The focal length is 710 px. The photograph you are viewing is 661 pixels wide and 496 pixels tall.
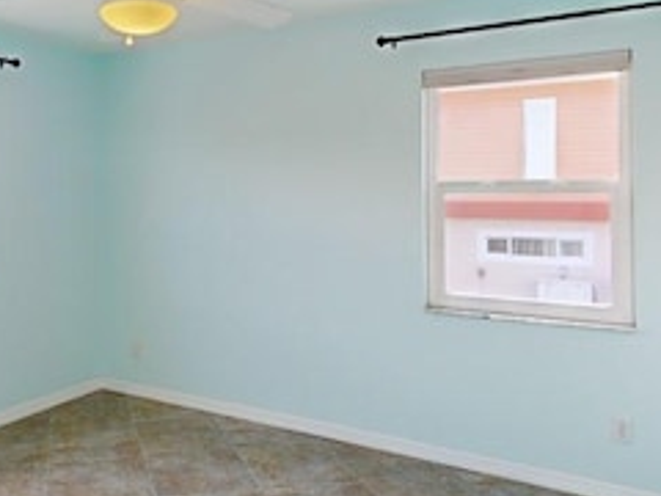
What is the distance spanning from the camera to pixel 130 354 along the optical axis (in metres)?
4.93

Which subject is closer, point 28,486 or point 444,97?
point 28,486

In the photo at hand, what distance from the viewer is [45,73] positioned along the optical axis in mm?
4309

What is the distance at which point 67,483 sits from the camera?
3450 millimetres

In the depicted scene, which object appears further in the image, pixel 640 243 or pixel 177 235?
pixel 177 235

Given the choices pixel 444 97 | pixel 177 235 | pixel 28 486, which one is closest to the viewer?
pixel 28 486

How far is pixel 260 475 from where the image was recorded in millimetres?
3733

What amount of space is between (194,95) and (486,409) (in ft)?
8.25

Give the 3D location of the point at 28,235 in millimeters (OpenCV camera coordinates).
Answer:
(-1959, -77, 4309)

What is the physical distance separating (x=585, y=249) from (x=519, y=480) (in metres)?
1.18

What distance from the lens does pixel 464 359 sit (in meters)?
4.00

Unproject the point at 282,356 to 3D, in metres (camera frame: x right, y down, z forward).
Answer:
(-0.34, 0.65, 4.45)

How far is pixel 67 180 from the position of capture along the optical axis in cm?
457

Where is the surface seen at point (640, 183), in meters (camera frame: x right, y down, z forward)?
(1.35, -0.32, 3.59)

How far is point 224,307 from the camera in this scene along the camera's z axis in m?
4.61

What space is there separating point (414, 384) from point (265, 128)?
1701mm

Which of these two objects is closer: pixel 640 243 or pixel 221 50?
pixel 640 243

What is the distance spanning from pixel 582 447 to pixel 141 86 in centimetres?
329

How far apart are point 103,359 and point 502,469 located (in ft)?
8.81

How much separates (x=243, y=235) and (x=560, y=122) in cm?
189

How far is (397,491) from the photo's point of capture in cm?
365

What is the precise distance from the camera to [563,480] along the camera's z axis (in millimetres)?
3823

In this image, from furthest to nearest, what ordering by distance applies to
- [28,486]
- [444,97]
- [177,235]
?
[177,235], [444,97], [28,486]
